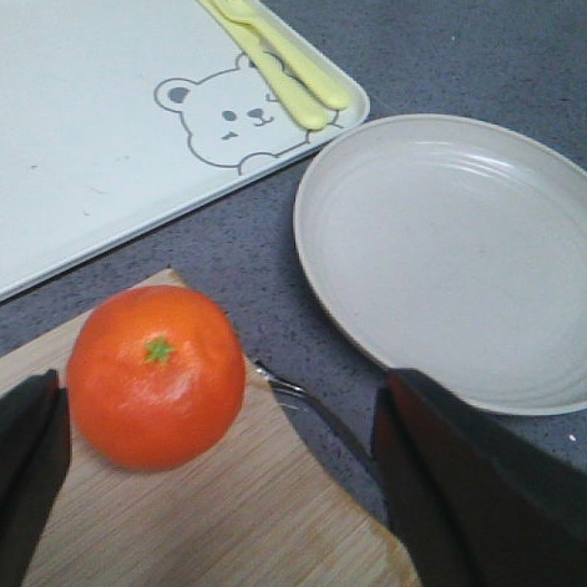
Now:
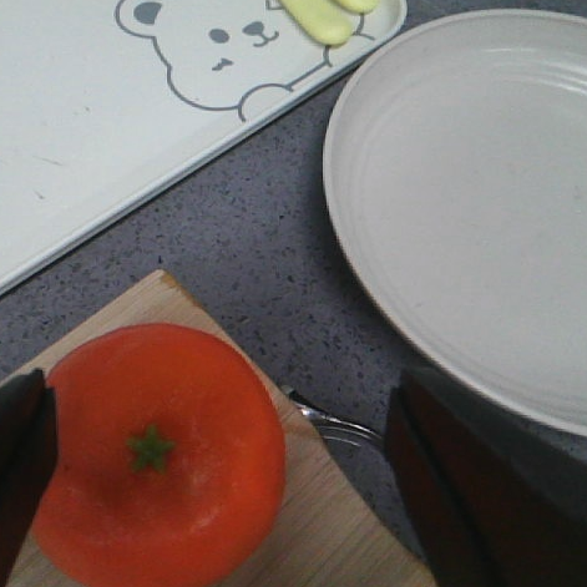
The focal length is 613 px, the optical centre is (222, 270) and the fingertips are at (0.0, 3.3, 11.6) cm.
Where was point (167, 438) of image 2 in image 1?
[170, 346]
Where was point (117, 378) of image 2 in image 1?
[140, 309]
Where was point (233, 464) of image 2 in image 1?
[210, 366]
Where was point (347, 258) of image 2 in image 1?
[306, 276]
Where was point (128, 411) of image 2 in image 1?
[146, 328]
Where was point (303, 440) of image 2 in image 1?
[260, 391]
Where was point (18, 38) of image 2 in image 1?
[80, 103]
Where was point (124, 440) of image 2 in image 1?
[142, 344]
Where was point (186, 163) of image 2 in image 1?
[195, 199]
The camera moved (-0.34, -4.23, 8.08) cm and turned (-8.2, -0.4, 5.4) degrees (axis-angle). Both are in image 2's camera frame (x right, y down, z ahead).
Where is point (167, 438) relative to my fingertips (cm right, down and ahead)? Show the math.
In image 1: (170, 346)
Lens distortion: small
Without the rotation = (170, 346) rotated by (8.2, 0.4, -5.4) degrees = (178, 262)
Parallax in y = 262 - 438 = -176 px
Pixels from centre = 262 - 270 = -8 px
Depth = (focal length · move down - pixels from centre · move ahead) / parallax = (613 · (-4.23) - (-8) · 8.08) / (-176) = (-2592.99 - (-64.64)) / (-176) = -2528.35 / (-176) = 14.4 cm
Right of the camera = (x - centre x) · depth / focal length = (167 - 222) · 14.4 / 613 = -1.3 cm
Down from the camera = (y - centre y) · depth / focal length = (438 - 270) · 14.4 / 613 = 3.9 cm
Offset = (right, down, depth) - fingertips = (-1.3, 3.9, 14.4) - (0.0, 3.3, 11.6) = (-1.3, 0.6, 2.8) cm
Is that point where the fingertips would close? no
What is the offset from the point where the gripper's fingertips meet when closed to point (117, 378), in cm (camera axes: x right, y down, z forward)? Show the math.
In image 1: (140, 309)
Lens distortion: small
Without the rotation = (140, 309) rotated by (8.2, 0.4, -5.4) degrees = (144, 229)
Parallax in y = 229 - 378 = -149 px
Pixels from centre = 229 - 270 = -41 px
Depth = (focal length · move down - pixels from centre · move ahead) / parallax = (613 · (-4.23) - (-41) · 8.08) / (-149) = (-2592.99 - (-331.28)) / (-149) = -2261.71 / (-149) = 15.2 cm
Right of the camera = (x - centre x) · depth / focal length = (117 - 222) · 15.2 / 613 = -2.6 cm
Down from the camera = (y - centre y) · depth / focal length = (378 - 270) · 15.2 / 613 = 2.7 cm
Offset = (right, down, depth) - fingertips = (-2.6, 2.7, 15.2) - (0.0, 3.3, 11.6) = (-2.6, -0.6, 3.6) cm
Is that point where the fingertips would close? no
